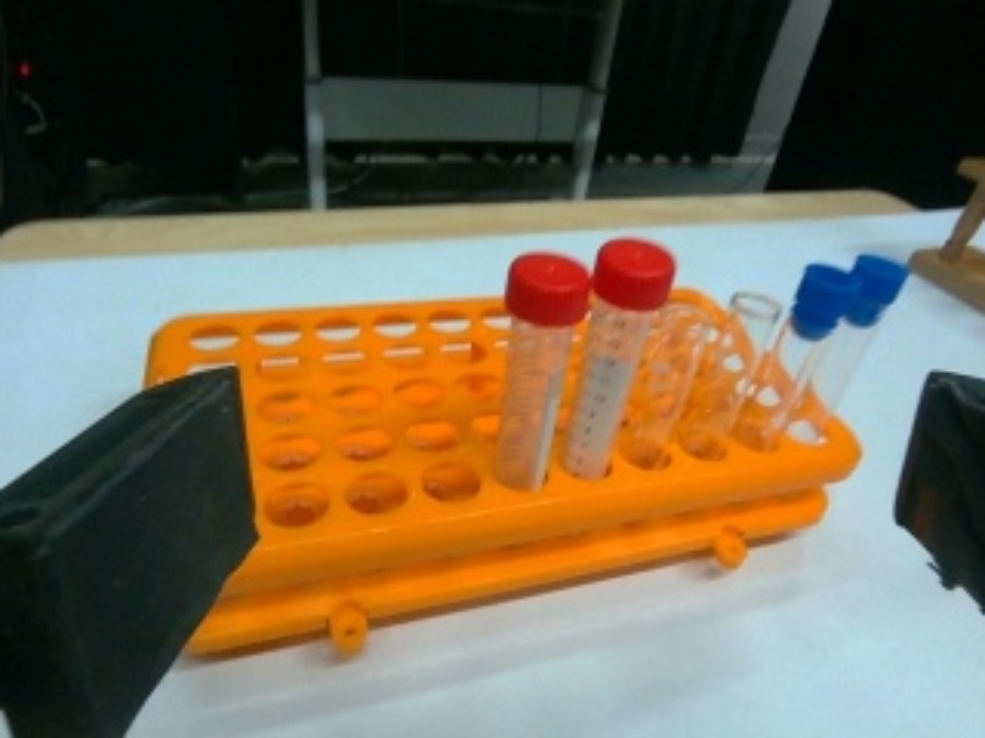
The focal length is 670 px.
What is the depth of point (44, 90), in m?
1.57
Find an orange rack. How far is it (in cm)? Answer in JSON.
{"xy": [398, 536], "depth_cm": 19.0}
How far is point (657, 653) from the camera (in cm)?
22.0
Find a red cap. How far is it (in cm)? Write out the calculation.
Position in the image: (549, 284)
Endpoints: (506, 289), (589, 289)
Span in pixels = 589 - 506 = 83 px
Physical span ≈ 2.1 cm
Distance from the camera = focal length × physical span / span in pixels = 670 × 2.1 / 83 = 17.0 cm
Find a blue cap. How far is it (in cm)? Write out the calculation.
Position in the image: (829, 287)
Endpoints: (808, 340), (837, 268)
Span in pixels = √((837 - 808)² + (340 - 268)²) = 78 px
Physical span ≈ 2.3 cm
Distance from the camera = focal length × physical span / span in pixels = 670 × 2.3 / 78 = 19.8 cm
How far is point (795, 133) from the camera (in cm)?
148.9
